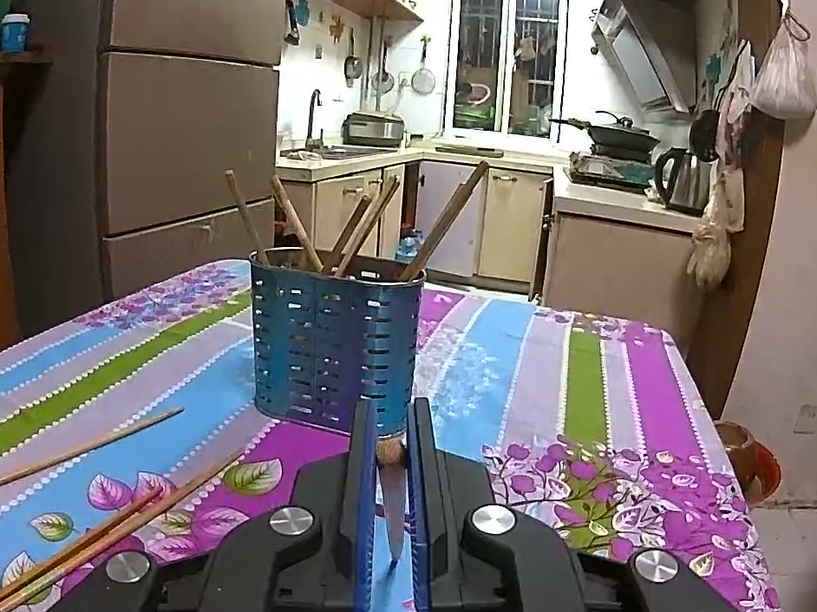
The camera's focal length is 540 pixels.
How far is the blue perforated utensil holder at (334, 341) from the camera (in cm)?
46.3
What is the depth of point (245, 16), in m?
1.11
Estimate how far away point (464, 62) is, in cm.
340.6
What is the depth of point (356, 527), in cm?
8.1
